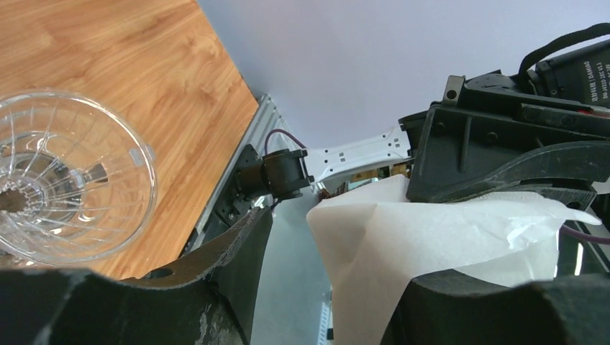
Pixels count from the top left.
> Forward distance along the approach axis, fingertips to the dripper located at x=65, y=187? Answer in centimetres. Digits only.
5.5
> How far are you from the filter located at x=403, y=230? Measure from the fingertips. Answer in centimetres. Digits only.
5.9
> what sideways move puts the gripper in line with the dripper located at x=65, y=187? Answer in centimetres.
left: 17.9
